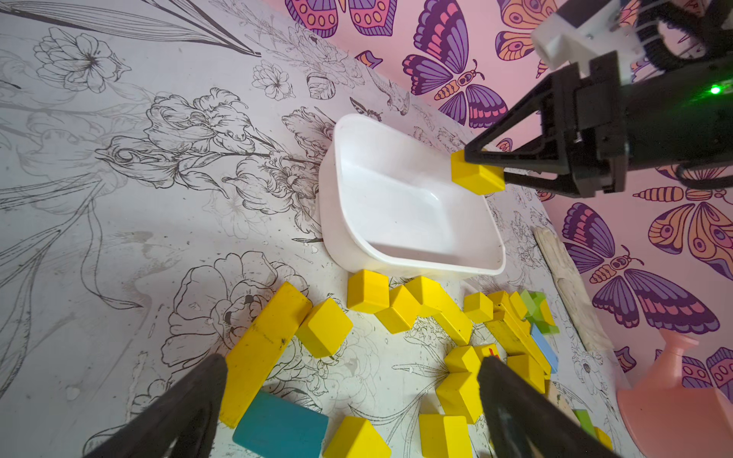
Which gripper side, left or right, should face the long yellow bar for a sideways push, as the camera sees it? Left
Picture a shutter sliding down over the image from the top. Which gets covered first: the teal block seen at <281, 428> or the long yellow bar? The long yellow bar
